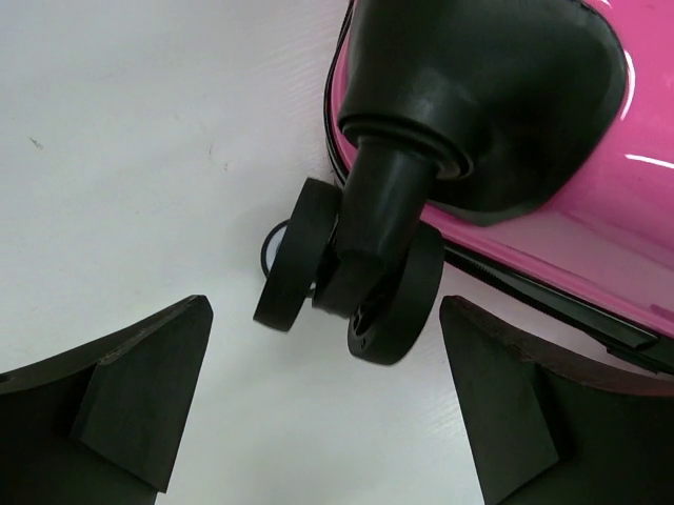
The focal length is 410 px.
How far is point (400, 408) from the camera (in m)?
0.316
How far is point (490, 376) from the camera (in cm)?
10.2
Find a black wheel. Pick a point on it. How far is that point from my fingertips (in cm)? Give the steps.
Where the fingertips would meet: pixel (323, 303), depth ~ 14.9 cm
Black wheel: pixel (387, 325), depth ~ 14.8 cm
Forward = object depth - fingertip depth = 14.8 - 14.9 = -0.1 cm
Right of the fingertips ~ 2.3 cm
Down from the fingertips ~ 0.8 cm
Straight-line distance = sqrt(forward**2 + right**2 + down**2) = sqrt((-0.1)**2 + 2.3**2 + 0.8**2) = 2.4 cm
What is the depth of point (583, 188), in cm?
12.2
